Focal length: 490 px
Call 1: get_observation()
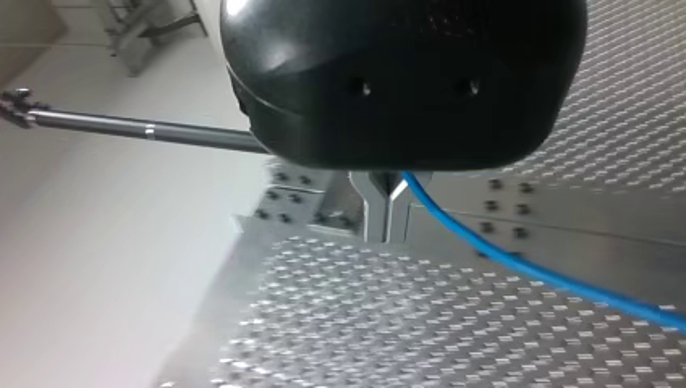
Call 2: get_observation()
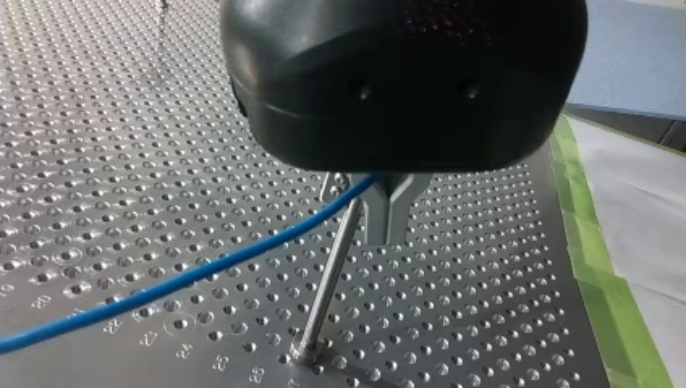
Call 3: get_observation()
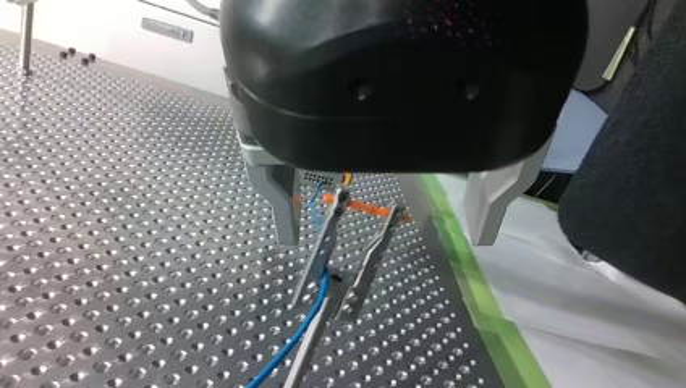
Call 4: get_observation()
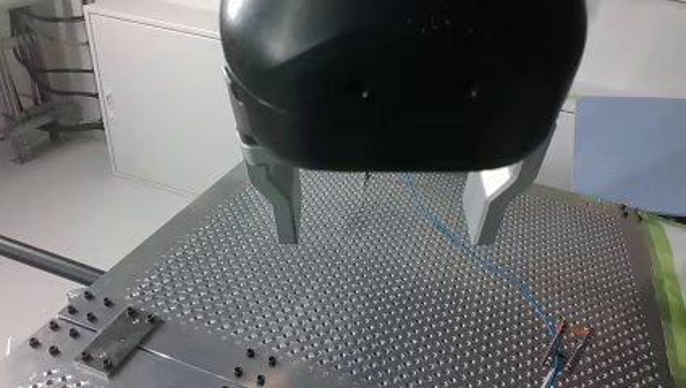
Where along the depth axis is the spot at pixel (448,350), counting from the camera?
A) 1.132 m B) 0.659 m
B)
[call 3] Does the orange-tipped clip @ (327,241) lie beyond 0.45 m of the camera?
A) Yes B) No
B)
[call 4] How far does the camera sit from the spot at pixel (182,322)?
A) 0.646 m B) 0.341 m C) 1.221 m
A)
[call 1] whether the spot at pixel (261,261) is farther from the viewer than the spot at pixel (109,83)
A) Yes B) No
B)
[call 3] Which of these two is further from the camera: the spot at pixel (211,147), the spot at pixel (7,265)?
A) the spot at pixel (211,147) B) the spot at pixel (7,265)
A)
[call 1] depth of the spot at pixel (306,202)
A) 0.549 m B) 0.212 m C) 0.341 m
A)
